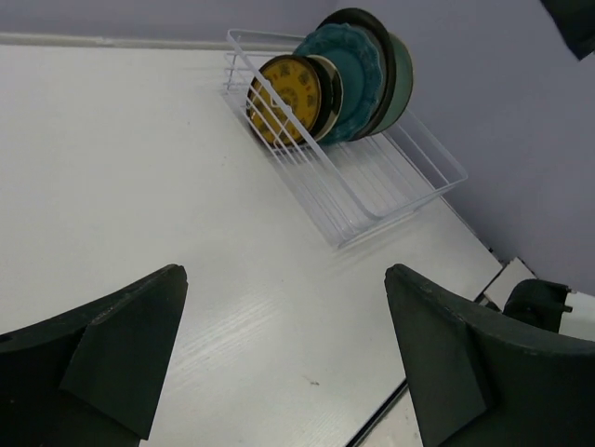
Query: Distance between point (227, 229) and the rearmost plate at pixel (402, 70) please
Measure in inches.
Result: 16.5 inches.
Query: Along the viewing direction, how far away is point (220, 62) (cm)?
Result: 73.3 centimeters.
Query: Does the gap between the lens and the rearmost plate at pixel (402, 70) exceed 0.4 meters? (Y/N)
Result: Y.
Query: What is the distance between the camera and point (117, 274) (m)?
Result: 0.398 meters.
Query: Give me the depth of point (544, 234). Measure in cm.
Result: 74.6 centimeters.
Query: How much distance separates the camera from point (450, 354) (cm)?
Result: 8.9 centimeters.
